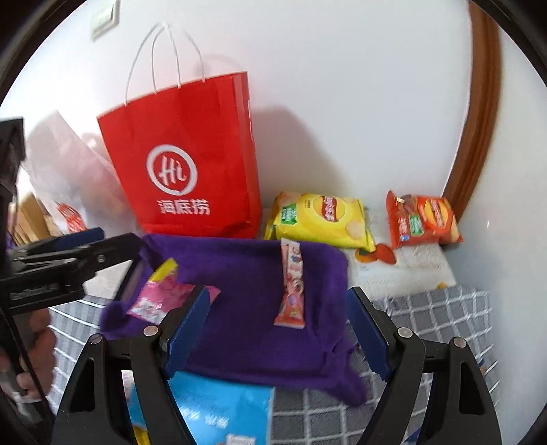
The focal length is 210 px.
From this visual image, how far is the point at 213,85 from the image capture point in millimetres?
178

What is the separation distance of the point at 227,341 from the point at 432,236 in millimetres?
410

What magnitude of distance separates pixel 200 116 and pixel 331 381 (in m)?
0.326

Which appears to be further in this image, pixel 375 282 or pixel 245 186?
pixel 375 282

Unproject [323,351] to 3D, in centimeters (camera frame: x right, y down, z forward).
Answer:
(5.4, 13.9, 21.6)

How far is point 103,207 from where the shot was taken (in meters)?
0.290

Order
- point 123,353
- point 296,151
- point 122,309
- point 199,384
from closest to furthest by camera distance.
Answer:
point 123,353 < point 199,384 < point 122,309 < point 296,151

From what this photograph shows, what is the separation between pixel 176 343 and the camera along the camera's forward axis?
67mm

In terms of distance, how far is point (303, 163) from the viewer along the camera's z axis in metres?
0.393

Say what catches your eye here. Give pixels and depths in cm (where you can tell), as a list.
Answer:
- purple towel [246,274]: 31.8 cm
- blue packet [218,411]
- long pink stick snack [291,284]: 27.4 cm
- pink snack packet [160,297]: 22.4 cm
- yellow chip bag [321,219]: 35.1 cm
- orange chip bag [422,219]: 34.8 cm

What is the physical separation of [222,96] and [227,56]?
0.538 ft

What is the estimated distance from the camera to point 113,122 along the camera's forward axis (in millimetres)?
198

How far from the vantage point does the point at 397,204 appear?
0.370 meters

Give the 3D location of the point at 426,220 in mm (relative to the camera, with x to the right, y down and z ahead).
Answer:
(297, -25, 346)

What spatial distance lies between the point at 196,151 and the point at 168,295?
0.185 m

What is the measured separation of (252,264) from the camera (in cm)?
32.8

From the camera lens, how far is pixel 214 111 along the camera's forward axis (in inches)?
7.95

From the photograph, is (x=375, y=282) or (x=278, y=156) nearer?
(x=375, y=282)
